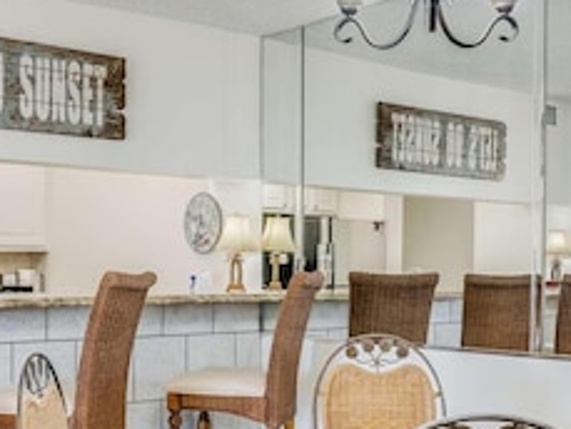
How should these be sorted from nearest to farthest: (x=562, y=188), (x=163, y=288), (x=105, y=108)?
(x=562, y=188) < (x=105, y=108) < (x=163, y=288)

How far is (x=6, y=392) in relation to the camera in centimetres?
319

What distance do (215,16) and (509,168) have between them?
165 centimetres

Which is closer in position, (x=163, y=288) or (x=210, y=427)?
(x=210, y=427)

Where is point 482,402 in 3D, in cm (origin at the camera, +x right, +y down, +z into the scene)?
(75, 73, 357)

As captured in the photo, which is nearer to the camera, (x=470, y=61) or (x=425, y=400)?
(x=425, y=400)

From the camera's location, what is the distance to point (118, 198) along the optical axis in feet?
21.7

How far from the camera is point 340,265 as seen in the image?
4511 mm

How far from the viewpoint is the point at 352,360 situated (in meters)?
2.89

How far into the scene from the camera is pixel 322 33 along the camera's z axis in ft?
15.1

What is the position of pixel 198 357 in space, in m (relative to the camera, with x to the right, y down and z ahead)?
(-0.41, 0.66, 4.20)

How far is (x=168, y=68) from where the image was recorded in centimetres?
453

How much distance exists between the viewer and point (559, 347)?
3418 mm

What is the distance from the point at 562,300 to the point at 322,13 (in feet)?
5.99

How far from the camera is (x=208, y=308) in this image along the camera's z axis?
4266 millimetres

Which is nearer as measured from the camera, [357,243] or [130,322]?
[130,322]

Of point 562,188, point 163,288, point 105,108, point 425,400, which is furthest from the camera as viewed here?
point 163,288

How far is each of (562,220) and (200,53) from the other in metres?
2.03

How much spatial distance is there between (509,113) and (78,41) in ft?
6.31

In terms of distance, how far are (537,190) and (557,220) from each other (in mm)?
135

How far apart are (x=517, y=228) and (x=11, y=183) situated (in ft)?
12.9

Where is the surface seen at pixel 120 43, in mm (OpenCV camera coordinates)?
(-782, -801, 4344)

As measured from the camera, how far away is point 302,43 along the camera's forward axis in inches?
186
